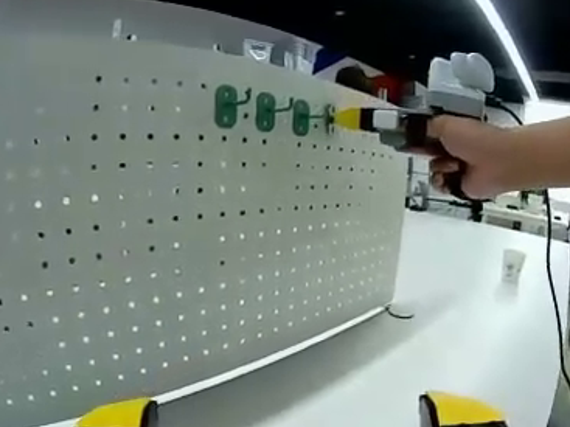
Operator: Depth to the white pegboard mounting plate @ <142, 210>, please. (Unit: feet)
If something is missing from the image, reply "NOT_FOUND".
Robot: 0.9
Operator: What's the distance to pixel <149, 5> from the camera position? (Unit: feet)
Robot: 7.7
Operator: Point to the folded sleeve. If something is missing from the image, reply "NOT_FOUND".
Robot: NOT_FOUND
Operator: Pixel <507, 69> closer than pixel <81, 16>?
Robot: no
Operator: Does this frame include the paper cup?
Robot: yes
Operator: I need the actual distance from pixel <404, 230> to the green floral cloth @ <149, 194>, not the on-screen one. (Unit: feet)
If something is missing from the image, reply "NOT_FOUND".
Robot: NOT_FOUND
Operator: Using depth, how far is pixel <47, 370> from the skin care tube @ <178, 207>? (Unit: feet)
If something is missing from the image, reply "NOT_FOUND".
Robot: NOT_FOUND
